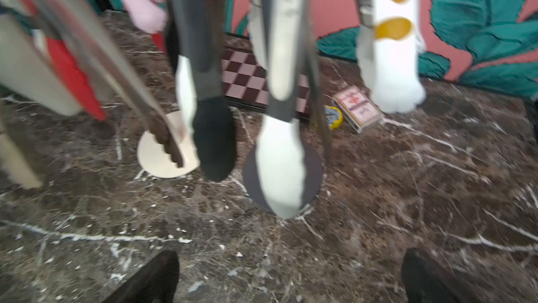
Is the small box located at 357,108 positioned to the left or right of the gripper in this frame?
right
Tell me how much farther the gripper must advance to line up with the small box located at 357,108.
36.4 cm
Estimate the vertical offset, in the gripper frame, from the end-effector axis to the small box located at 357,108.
down by 7.5 cm
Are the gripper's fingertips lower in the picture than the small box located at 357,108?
yes
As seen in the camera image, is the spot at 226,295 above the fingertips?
no
